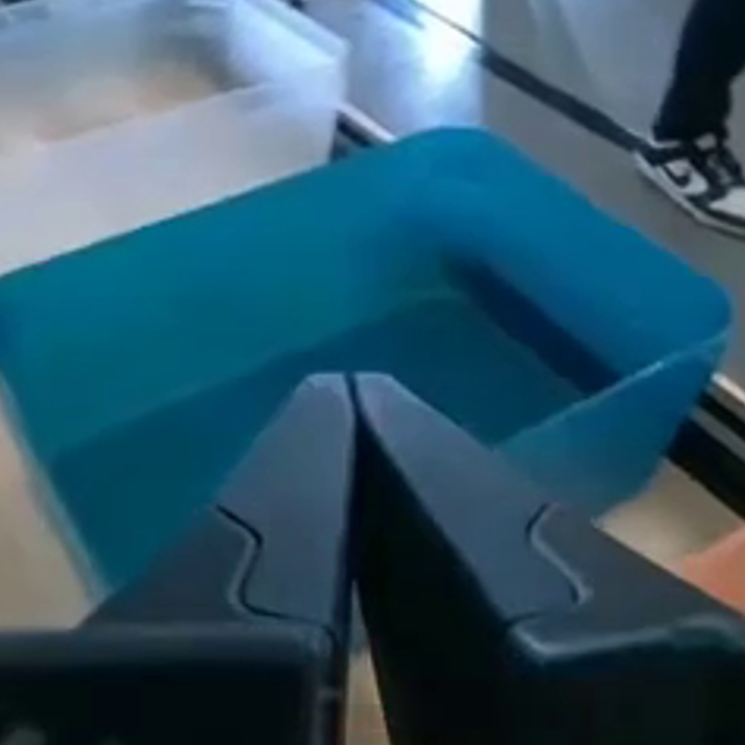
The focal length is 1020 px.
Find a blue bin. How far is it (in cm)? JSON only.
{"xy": [419, 265], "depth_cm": 36.9}
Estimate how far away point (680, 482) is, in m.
0.304
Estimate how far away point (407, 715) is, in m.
0.082
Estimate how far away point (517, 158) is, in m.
0.337
